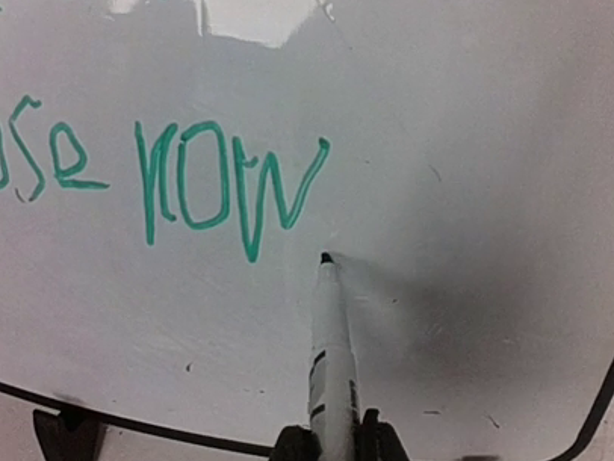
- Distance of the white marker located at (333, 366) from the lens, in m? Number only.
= 0.103
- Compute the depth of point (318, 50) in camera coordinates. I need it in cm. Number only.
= 11.3
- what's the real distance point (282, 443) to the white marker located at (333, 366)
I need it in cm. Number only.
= 2.1
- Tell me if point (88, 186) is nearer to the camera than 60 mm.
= no
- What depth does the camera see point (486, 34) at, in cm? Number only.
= 10.5
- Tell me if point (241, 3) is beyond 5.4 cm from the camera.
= yes
